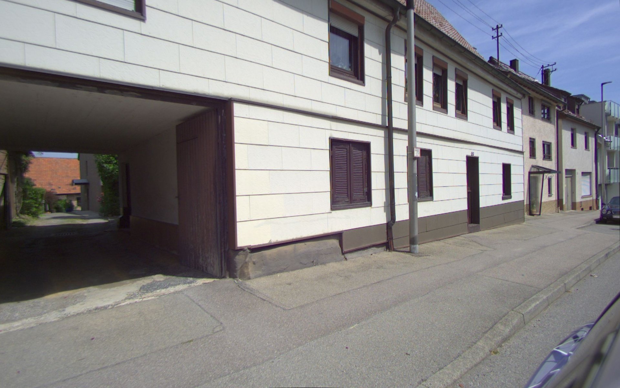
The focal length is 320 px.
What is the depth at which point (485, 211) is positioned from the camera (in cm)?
1045

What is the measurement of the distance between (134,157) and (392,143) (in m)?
6.63

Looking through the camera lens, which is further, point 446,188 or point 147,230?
point 446,188

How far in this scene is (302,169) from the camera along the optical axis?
5.24 metres

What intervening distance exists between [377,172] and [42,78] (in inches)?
212

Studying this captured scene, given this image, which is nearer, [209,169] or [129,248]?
[209,169]

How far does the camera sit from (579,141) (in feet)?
77.2

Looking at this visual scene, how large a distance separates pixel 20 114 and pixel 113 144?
10.8 ft

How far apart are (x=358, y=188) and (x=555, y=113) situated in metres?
21.3

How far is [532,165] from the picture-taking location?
17.7m

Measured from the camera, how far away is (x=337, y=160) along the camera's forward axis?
584cm

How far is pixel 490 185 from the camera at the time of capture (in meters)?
10.7

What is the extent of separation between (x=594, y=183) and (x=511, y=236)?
2453 centimetres

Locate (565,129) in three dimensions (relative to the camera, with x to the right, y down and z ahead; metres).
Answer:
(17.56, -3.96, 21.64)

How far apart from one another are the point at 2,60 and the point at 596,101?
125ft

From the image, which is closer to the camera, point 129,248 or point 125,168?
point 129,248

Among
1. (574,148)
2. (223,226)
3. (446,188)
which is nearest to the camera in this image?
(223,226)

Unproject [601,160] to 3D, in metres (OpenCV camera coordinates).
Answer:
(24.66, -2.39, 26.74)

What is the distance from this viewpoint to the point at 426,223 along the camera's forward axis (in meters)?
7.81

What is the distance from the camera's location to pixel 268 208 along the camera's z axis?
4768mm

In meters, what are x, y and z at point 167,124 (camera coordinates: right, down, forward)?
(-2.58, -1.17, 5.96)

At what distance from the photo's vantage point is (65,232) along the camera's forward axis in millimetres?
10543

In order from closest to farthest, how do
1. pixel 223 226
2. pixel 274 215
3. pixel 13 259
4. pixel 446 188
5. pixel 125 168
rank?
pixel 223 226 < pixel 274 215 < pixel 13 259 < pixel 446 188 < pixel 125 168
